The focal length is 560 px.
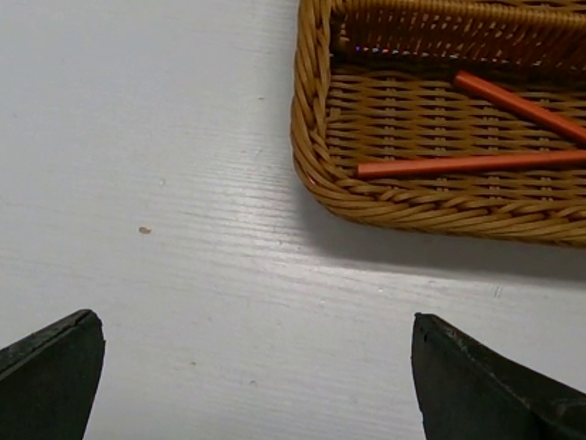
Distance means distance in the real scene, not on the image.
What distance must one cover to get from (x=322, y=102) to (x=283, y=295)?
0.350 feet

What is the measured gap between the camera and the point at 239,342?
0.986 ft

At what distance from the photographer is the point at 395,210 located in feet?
0.83

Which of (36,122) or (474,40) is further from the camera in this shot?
(36,122)

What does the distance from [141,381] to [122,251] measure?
73 mm

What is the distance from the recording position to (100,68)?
33.4 centimetres

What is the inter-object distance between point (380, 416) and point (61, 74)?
10.61 inches

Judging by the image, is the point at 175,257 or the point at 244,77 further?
the point at 244,77

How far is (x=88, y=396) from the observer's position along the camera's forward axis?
13.4 cm

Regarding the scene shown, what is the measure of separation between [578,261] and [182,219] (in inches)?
8.73

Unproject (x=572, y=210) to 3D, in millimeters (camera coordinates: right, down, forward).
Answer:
(127, -4, 256)

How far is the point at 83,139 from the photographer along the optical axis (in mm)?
325

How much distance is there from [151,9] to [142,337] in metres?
0.20

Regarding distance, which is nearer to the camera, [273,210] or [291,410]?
[291,410]

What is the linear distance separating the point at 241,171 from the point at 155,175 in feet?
0.16

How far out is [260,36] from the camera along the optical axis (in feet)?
1.11

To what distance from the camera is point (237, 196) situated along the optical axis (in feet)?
1.04

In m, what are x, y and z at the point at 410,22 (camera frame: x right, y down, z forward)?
(0.058, -0.098, 0.286)

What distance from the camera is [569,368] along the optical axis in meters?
0.30

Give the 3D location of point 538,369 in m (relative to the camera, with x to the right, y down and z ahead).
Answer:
(0.133, 0.081, 0.298)

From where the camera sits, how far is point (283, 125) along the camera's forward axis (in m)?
0.33
